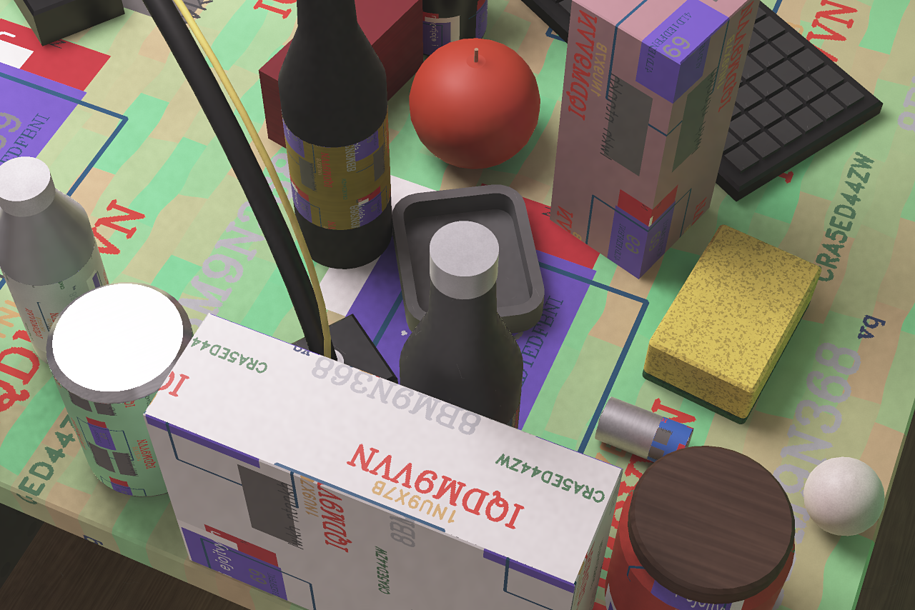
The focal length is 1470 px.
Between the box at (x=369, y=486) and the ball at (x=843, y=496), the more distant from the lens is the ball.
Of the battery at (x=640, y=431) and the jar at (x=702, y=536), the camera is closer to the jar.
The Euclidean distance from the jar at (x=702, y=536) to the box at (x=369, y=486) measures 166 mm.
